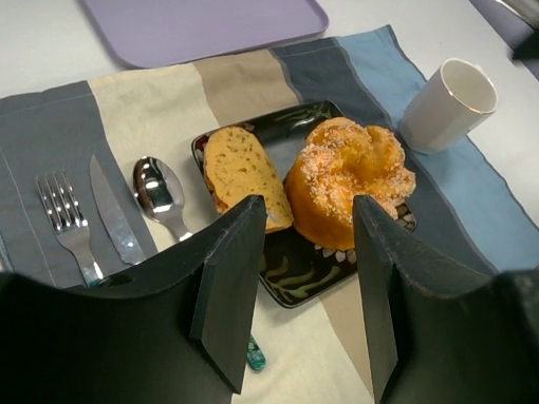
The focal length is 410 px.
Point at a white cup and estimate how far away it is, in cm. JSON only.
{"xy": [431, 124], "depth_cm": 49.8}
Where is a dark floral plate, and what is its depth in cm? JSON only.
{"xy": [297, 269], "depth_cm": 38.9}
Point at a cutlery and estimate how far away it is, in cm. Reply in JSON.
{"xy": [70, 227], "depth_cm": 33.9}
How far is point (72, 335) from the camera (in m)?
0.04
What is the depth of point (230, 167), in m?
0.38
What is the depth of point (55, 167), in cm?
35.6
